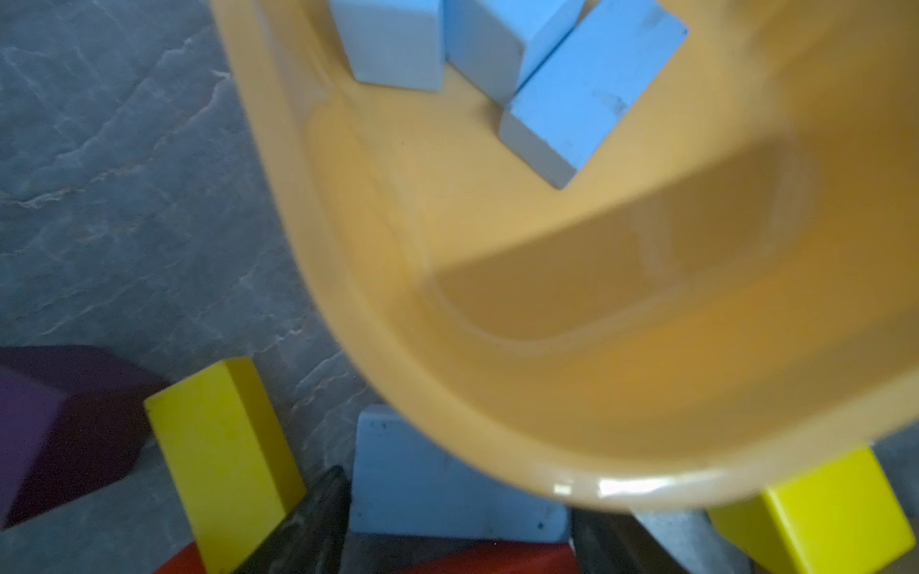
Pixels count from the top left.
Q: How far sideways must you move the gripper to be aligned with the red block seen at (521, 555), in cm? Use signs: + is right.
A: 1.7
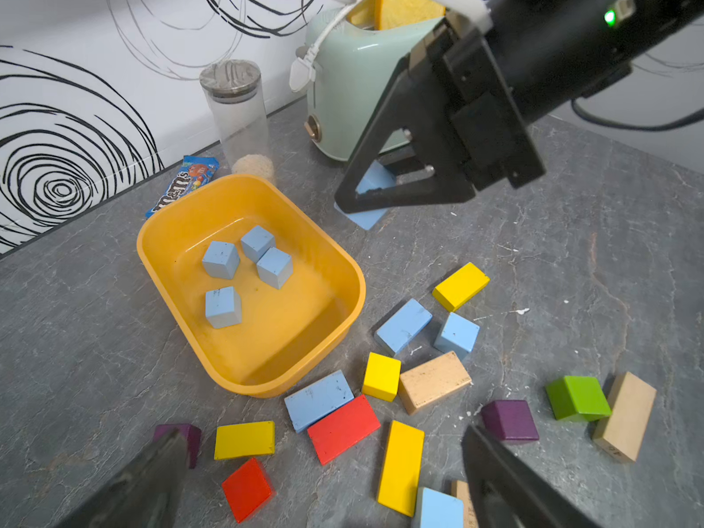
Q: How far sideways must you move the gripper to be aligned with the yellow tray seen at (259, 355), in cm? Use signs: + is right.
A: -6.7
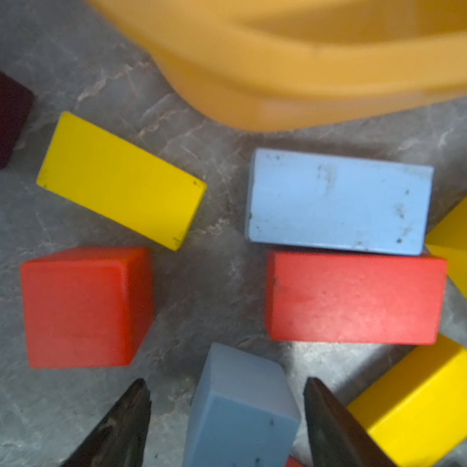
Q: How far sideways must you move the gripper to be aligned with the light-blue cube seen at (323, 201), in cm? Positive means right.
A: 3.2
